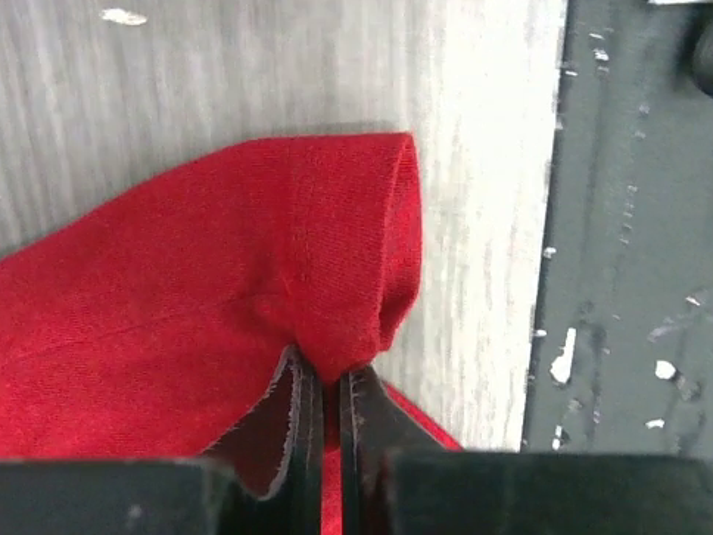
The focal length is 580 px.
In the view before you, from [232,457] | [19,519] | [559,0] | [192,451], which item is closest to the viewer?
[19,519]

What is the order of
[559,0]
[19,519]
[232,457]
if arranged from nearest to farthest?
[19,519] < [232,457] < [559,0]

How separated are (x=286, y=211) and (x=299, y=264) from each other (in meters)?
0.01

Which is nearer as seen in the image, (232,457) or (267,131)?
(232,457)

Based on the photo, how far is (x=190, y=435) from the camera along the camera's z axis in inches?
5.84

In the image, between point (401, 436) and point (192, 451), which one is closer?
point (401, 436)

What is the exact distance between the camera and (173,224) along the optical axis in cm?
13.3

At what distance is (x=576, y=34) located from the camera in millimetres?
128

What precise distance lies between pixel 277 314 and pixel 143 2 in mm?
74

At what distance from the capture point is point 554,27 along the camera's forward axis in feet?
0.42

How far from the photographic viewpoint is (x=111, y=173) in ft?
0.44

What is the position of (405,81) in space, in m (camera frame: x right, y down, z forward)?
(0.011, -0.041, 0.130)

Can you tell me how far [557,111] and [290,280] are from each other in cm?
7.2

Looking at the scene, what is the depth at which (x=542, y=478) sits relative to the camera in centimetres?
3.3

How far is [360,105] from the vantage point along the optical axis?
132 mm

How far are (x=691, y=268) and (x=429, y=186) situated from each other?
0.07 m

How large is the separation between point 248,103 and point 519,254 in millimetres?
74

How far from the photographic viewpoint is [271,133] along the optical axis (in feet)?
0.43

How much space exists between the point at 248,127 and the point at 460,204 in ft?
0.17

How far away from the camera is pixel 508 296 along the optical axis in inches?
5.82

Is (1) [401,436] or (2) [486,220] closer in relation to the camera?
(1) [401,436]

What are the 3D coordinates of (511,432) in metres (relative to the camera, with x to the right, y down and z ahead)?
(0.044, 0.046, 0.161)

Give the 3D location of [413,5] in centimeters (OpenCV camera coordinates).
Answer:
(1.2, -5.6, 12.5)
